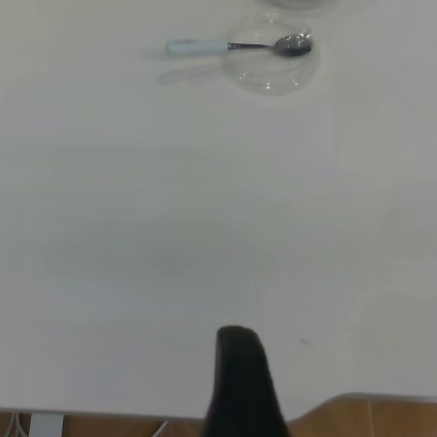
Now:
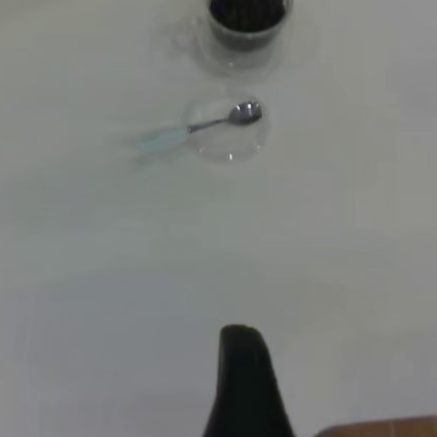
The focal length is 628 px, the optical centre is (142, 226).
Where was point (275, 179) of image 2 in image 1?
[313, 117]
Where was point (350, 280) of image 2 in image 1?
[383, 236]
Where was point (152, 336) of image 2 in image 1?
[144, 257]
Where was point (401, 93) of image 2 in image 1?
out of view
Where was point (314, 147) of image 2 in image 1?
[362, 92]
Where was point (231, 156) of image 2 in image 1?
[269, 86]
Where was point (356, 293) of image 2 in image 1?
[388, 251]
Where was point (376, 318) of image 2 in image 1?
[408, 282]
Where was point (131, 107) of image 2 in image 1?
[165, 18]
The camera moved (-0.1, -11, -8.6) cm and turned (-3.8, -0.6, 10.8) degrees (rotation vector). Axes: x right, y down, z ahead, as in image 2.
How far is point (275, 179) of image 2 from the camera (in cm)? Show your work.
Match in image 1: (313, 117)
Lens distortion: small
With the camera's turn undone = (313, 117) rotated by (3.8, 0.6, -10.8) degrees = (295, 42)
Shift in y = 42 - 179 = -137 px
Pixels from centre = 42 - 226 = -184 px
Depth = (focal length * move down - pixels from centre * move ahead) / shift = (628 * (-11) - (-184) * (-8.6)) / (-137) = (-6908 - 1582.4) / (-137) = -8490.4 / (-137) = 62.0 cm
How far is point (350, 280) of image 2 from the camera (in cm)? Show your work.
Match in image 1: (383, 236)
Lens distortion: small
With the camera's turn undone = (383, 236) rotated by (3.8, 0.6, -10.8) degrees = (385, 148)
Shift in y = 148 - 280 = -132 px
Pixels from centre = 148 - 226 = -78 px
Depth = (focal length * move down - pixels from centre * move ahead) / shift = (628 * (-11) - (-78) * (-8.6)) / (-132) = (-6908 - 670.8) / (-132) = -7578.8 / (-132) = 57.4 cm
